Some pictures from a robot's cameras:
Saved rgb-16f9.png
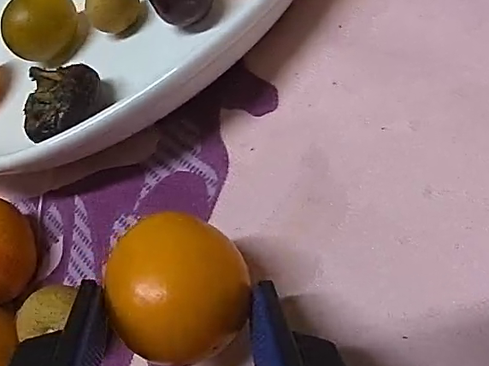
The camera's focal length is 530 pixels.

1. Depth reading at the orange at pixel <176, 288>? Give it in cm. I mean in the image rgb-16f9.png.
11.2
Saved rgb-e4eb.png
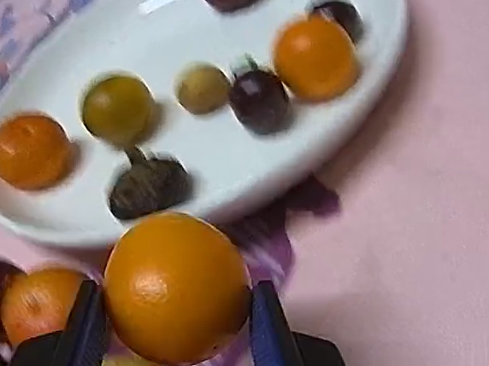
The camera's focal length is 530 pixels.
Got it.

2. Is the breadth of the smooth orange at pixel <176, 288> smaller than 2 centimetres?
no
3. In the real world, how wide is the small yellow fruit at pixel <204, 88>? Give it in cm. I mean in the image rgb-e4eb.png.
2.7
